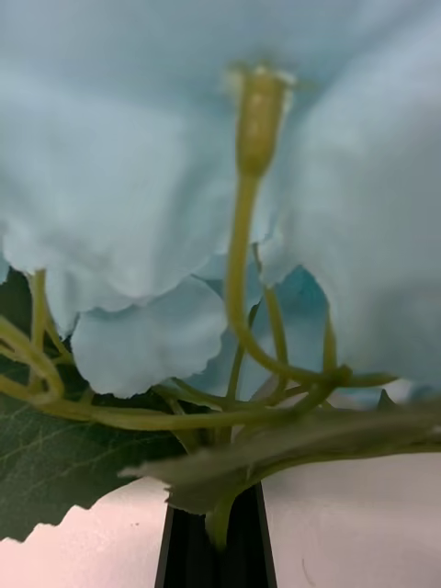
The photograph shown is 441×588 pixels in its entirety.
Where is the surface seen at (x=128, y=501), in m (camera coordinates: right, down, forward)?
(-0.030, 0.068, 0.117)

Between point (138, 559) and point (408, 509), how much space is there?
87 mm

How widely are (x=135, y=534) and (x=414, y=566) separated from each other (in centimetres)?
8.7

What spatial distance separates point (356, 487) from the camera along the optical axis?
0.358ft

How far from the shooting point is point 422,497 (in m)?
0.11

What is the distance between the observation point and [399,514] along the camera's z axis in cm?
10.8

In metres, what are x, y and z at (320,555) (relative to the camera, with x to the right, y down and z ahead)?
(0.032, 0.082, 0.111)

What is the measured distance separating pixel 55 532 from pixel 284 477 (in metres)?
0.08

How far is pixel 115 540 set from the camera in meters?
0.12

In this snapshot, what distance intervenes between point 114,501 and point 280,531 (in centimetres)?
5.4

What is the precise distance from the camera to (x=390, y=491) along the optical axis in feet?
0.35

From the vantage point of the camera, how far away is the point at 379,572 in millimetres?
110

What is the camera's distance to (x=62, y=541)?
0.12 metres

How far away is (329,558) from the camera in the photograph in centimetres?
11.1

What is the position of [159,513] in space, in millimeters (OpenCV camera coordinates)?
(-19, 71, 116)

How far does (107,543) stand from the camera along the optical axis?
0.389ft
